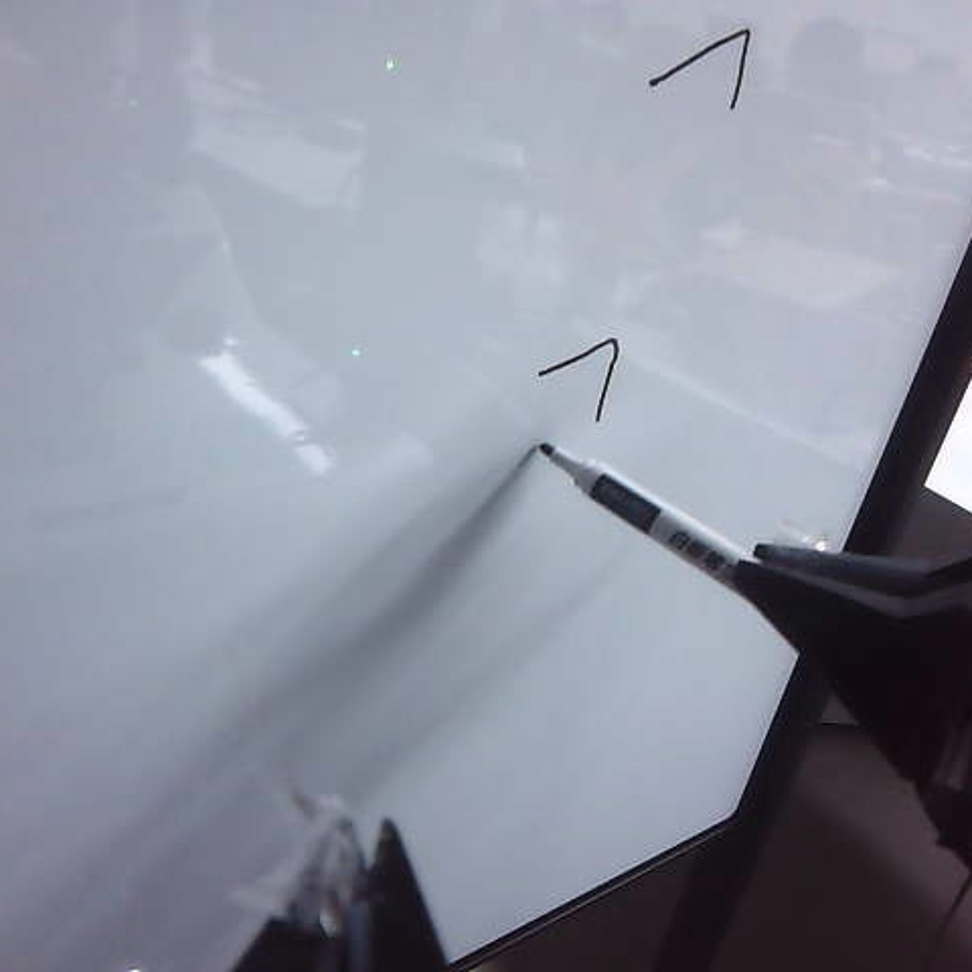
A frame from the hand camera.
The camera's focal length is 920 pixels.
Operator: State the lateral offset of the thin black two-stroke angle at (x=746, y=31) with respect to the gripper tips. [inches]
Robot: 4.7 in to the right
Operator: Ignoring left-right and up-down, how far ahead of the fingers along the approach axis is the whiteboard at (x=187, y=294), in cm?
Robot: approx. 19.6 cm
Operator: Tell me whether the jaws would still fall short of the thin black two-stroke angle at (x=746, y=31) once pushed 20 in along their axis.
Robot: no
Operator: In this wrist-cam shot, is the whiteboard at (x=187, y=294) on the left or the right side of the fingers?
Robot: left
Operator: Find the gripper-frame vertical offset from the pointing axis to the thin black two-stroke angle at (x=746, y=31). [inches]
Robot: 2.4 in up
